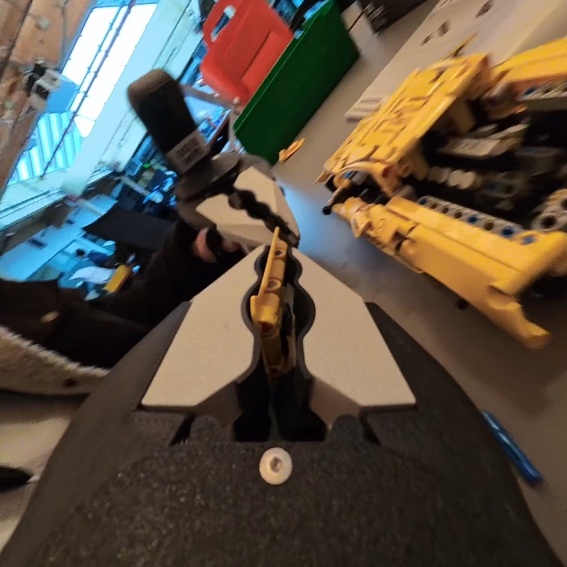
greater camera distance (the spot at [269, 308], the spot at [449, 418]):
the spot at [269, 308]
the spot at [155, 377] range from camera:
7.0 centimeters
lens-to-green bin at pixel [297, 93] distance:
52.5 centimeters
depth to the spot at [564, 498]:
9.2 centimeters
d(the spot at [564, 498], the green bin at pixel [297, 93]):
62.2 centimeters
viewer distance to the spot at [330, 24]:
47.3 centimeters
less depth (the spot at [265, 327] vs the spot at [129, 223]):
the spot at [265, 327]
